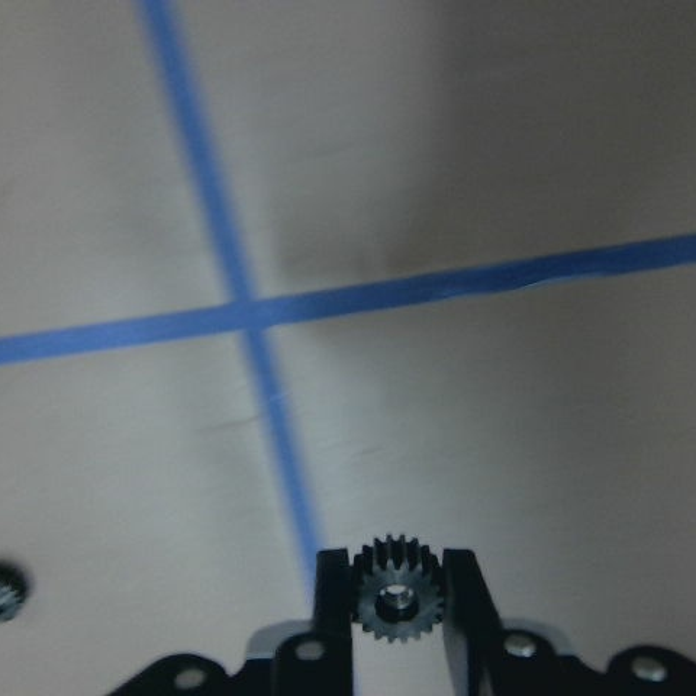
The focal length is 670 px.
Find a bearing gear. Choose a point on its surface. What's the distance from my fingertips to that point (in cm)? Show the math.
Where the fingertips would meet: at (395, 591), depth ≈ 16.0 cm
Bearing gear: at (395, 572), depth ≈ 14.3 cm
Ahead = object depth − fingertip depth = 14.3 − 16.0 = -1.7 cm
Right of the fingertips ≈ -0.1 cm
Down from the fingertips ≈ -1.0 cm
Total distance = √(ahead² + right² + down²) = √((-1.7)² + (-0.1)² + (-1.0)²) = 2.0 cm
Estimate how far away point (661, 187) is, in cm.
21.3
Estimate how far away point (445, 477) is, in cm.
25.0
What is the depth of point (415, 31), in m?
0.200
